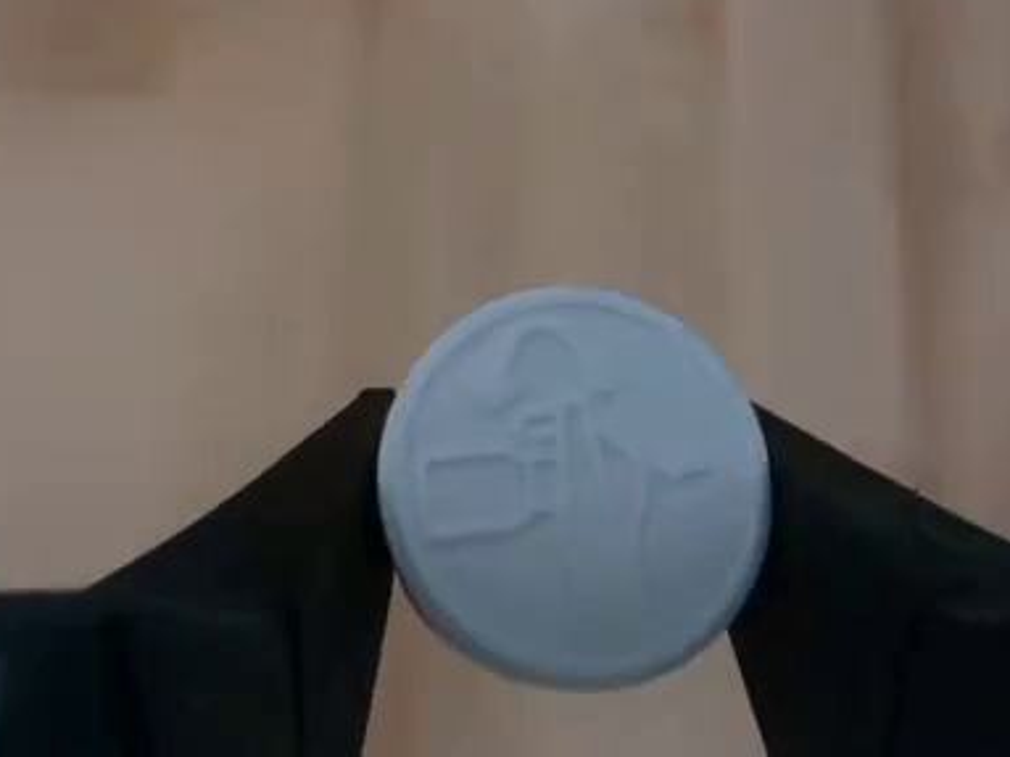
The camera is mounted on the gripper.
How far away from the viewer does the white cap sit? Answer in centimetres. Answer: 8.2 centimeters or so.
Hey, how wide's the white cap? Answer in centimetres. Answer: Best guess: 3.7 centimeters.
